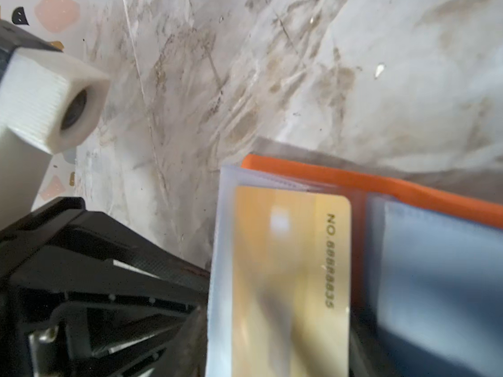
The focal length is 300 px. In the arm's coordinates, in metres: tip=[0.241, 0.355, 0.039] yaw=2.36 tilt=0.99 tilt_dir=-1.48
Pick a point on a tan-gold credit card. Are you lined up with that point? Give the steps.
Tan-gold credit card: at (291, 237)
Spot straight below the gripper: (283, 321)
Gap right in the picture ~ 0.004 m
Gap up in the picture ~ 0.025 m
Picture right, in the arm's axes = (cos(yaw), sin(yaw)) = (cos(2.36), sin(2.36)) = (-0.710, 0.704)
Picture up, in the arm's axes = (-sin(yaw), cos(yaw)) = (-0.704, -0.710)
Move = gap right * picture right + gap up * picture up = 0.004 * (-0.710, 0.704) + 0.025 * (-0.704, -0.710) = (-0.020, -0.015) m
New position = tip + move = (0.241, 0.355) + (-0.020, -0.015) = (0.221, 0.340) m
Length of the move = sqrt((-0.020)**2 + (-0.015)**2) = 0.025 m
Lined up (within 0.02 m)? 0.025 >= 0.02, so no
